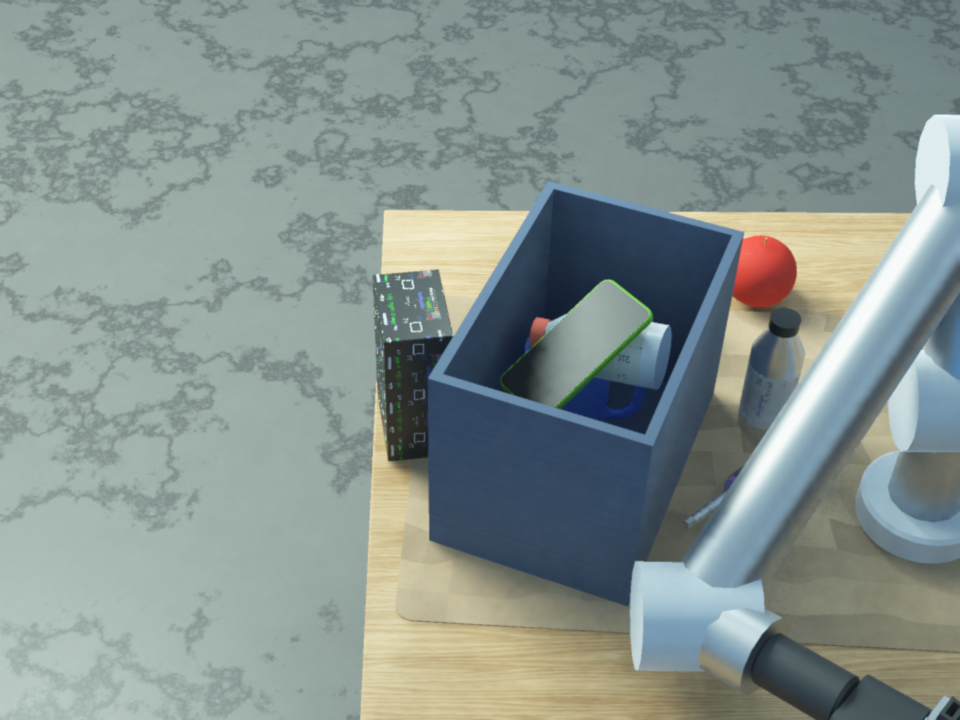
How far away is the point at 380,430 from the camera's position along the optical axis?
1.497 m

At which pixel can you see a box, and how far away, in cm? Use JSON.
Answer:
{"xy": [408, 355], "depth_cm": 136.4}

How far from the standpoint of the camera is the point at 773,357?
4.668 feet

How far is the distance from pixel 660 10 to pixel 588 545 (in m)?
2.345

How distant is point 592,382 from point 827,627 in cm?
31.5

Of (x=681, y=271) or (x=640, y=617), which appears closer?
(x=640, y=617)

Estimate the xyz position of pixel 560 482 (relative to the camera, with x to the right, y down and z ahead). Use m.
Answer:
(0.070, 0.106, 1.263)

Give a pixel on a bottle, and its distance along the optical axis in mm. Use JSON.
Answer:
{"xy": [771, 372], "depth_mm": 1430}

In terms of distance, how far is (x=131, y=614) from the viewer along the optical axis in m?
2.155

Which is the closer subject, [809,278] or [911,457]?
[911,457]

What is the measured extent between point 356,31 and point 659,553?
218.9cm

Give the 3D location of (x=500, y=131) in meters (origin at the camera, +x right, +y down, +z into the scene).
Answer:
(0.043, -0.479, 3.048)

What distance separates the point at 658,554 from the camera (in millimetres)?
1387

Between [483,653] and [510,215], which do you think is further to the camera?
[510,215]

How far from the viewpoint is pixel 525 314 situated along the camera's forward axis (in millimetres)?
1466

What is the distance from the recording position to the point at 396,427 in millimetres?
1430

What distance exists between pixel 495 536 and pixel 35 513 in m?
1.182

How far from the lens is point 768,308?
1.644 metres

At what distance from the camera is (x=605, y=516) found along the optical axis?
1.270m
